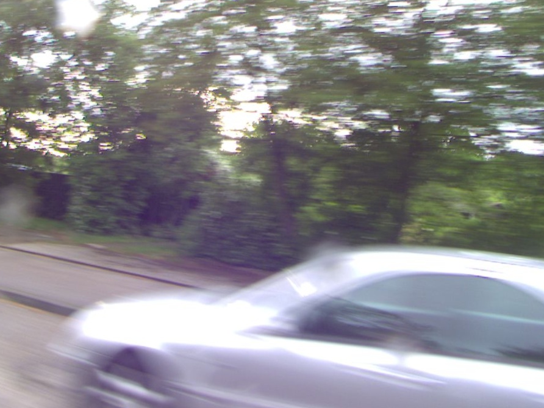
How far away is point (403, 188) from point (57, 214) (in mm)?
15949

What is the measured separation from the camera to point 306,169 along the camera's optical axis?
1603 cm

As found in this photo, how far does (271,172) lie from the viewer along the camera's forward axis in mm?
18472

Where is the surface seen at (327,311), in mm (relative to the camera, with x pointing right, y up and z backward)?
(324, -632, -3720)

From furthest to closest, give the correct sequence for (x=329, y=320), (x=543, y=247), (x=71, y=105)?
(x=71, y=105) → (x=543, y=247) → (x=329, y=320)

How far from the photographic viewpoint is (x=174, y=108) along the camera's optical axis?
1486 cm

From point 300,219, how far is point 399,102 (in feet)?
24.0

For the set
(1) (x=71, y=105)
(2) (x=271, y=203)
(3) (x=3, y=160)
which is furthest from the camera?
(3) (x=3, y=160)

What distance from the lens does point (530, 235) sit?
51.2 feet

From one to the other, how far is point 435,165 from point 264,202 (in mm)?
4517

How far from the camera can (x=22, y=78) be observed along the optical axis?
23.6 metres

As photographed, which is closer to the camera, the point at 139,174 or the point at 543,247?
the point at 543,247

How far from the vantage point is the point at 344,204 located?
16.7 m

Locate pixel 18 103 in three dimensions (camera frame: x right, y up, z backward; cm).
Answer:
(-846, 322, -1929)

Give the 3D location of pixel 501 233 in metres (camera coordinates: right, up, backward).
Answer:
(5.97, -0.75, -16.72)

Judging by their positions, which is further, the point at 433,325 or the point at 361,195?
the point at 361,195

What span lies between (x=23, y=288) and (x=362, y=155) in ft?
33.0

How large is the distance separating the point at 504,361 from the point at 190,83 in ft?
31.1

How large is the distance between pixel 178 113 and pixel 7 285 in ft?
25.8

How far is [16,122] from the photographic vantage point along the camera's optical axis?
24842 mm

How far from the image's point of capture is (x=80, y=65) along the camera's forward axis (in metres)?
20.9

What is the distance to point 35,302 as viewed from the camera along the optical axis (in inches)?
277

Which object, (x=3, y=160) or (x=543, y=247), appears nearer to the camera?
(x=543, y=247)
